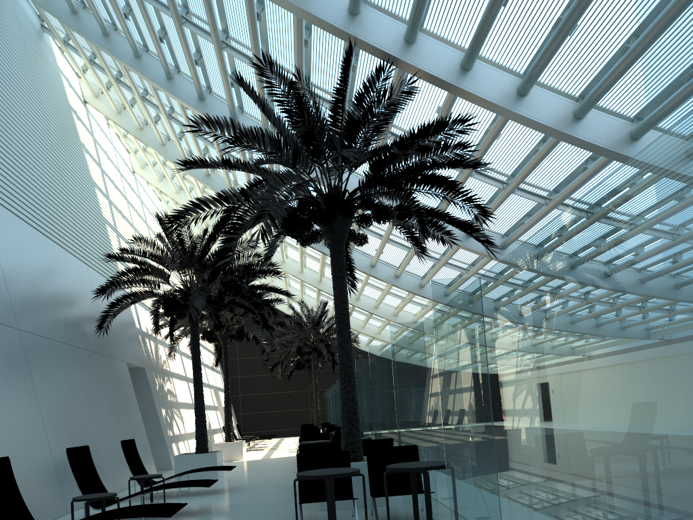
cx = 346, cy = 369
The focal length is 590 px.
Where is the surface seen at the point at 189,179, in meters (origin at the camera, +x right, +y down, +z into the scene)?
(-6.42, -7.76, 24.09)

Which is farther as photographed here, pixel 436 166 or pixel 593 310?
pixel 436 166

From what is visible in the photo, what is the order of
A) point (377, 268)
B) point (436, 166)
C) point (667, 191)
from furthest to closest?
point (377, 268), point (436, 166), point (667, 191)

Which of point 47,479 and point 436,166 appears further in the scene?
point 47,479

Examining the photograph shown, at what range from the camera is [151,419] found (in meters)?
18.2

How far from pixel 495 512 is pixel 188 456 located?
31.8 ft

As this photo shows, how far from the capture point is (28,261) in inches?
452

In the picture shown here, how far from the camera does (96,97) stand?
20.9m

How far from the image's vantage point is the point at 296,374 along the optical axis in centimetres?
3945

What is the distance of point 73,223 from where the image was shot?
15.3 meters

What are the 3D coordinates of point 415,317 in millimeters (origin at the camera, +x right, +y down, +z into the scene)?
(3146, -2356, 26760)

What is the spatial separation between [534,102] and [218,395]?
27.5m

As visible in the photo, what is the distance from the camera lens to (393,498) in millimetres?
9140

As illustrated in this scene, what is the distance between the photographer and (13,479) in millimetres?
6879

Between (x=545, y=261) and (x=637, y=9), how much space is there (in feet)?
109

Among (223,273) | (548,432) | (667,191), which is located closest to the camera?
(667,191)

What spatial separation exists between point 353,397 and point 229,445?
11820 mm

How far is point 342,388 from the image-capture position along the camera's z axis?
29.9ft

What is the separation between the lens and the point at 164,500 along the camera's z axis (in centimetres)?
1043

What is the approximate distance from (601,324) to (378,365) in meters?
7.96

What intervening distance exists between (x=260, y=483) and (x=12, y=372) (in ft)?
17.4

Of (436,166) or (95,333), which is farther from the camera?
(95,333)

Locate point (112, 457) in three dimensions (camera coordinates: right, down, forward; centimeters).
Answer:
(-516, 193, 1303)
